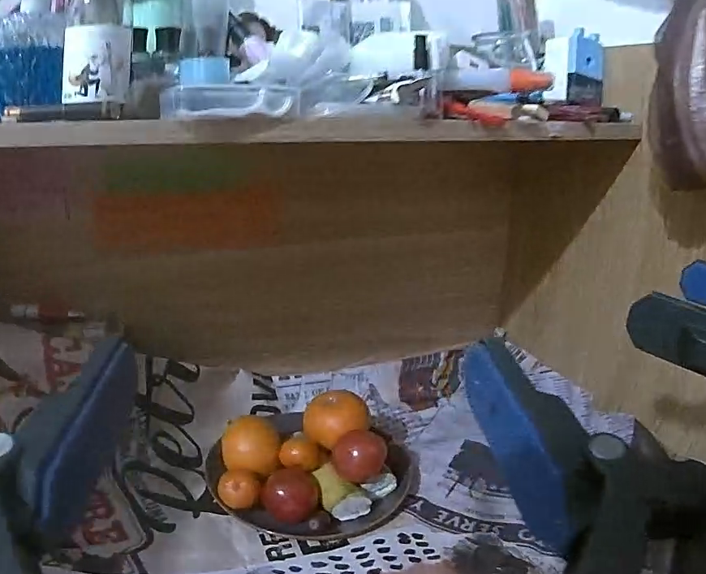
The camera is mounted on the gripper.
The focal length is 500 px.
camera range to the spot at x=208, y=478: 16.8 in.
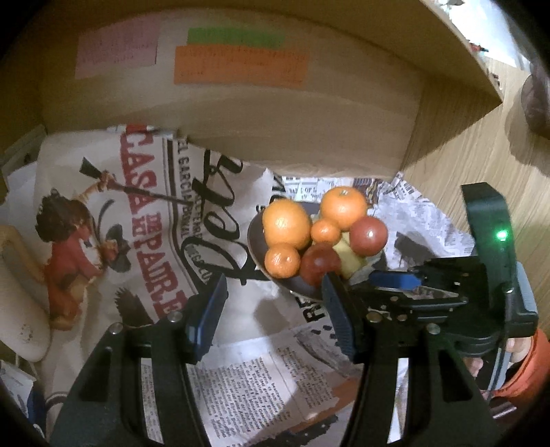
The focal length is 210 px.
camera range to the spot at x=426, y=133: 14.7 in.
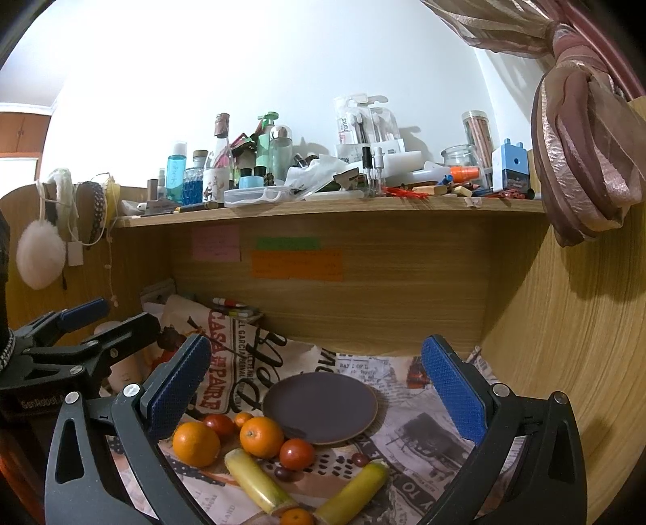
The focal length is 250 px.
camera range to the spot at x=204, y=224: 22.4 in.
